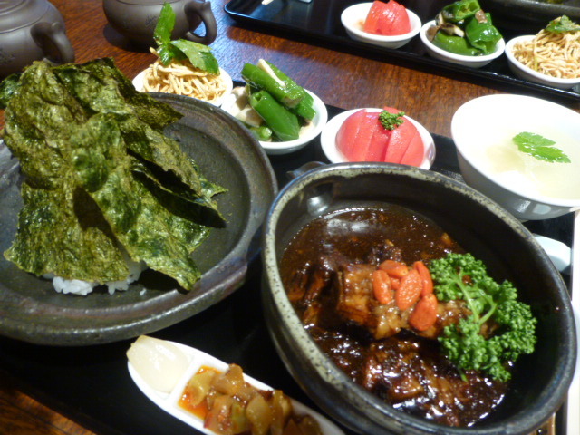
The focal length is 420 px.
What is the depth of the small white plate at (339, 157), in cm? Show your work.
Edge pixels: (320, 134), (434, 142)
Actual span ~ 9.6 cm
Span in pixels = sqrt((434 - 320)**2 + (142 - 134)**2) = 114 px
Depth = focal length * actual span / span in pixels = 420 * 9.6 / 114 = 35.4 cm
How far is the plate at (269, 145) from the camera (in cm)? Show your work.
Edge pixels: (221, 107), (327, 114)
Actual span ~ 9.4 cm
Span in pixels = sqrt((327 - 221)**2 + (114 - 107)**2) = 106 px
Depth = focal length * actual span / span in pixels = 420 * 9.4 / 106 = 37.2 cm
